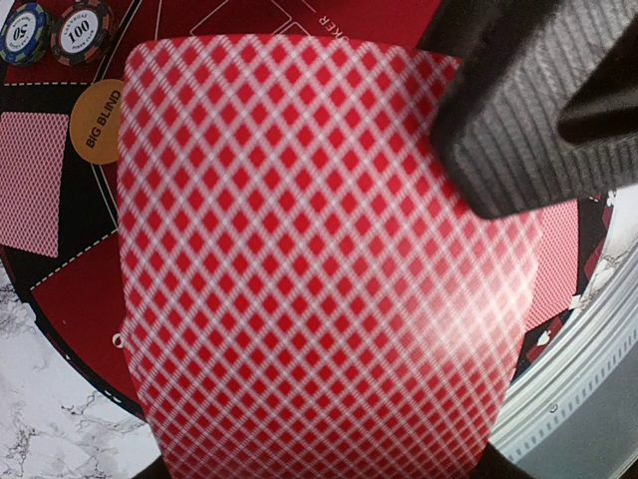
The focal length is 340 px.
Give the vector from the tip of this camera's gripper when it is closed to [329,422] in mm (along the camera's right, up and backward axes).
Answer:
(0, 25, 44)

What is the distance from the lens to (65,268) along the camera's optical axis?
168mm

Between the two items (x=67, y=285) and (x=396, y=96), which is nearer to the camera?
(x=396, y=96)

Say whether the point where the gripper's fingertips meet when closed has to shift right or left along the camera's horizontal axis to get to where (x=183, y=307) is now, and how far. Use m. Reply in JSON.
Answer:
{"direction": "left", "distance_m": 0.020}

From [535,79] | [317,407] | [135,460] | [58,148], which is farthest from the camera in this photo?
[135,460]

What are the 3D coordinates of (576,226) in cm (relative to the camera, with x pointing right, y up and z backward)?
(19.5, 1.6, -21.1)

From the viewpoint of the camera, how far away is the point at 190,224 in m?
0.039

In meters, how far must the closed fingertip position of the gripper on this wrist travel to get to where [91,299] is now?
0.170

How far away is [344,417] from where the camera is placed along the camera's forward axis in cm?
4.9

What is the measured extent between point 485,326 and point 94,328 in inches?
8.80

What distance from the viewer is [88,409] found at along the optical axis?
19.4 cm

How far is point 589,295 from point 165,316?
321 millimetres

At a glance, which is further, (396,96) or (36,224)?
(36,224)

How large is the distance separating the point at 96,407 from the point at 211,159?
26.0 cm

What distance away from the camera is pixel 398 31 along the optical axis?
0.540 ft

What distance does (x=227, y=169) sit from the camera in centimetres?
3.8

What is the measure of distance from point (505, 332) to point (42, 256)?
24.1 centimetres

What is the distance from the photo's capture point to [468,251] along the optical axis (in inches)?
1.69

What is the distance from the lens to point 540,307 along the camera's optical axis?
222 millimetres

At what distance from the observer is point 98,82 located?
0.474 ft

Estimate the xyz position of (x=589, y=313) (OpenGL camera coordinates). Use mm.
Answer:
(243, -62, -240)

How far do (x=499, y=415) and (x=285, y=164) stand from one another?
0.313m

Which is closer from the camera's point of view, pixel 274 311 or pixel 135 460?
pixel 274 311

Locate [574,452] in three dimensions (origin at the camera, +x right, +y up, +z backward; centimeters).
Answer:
(32.5, -26.8, -29.7)

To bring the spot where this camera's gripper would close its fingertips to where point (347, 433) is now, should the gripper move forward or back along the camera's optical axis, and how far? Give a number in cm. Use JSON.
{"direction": "back", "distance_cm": 4.3}

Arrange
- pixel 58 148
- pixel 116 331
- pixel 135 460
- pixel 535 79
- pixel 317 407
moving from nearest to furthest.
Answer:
1. pixel 535 79
2. pixel 317 407
3. pixel 58 148
4. pixel 116 331
5. pixel 135 460

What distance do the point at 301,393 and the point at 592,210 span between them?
277 mm
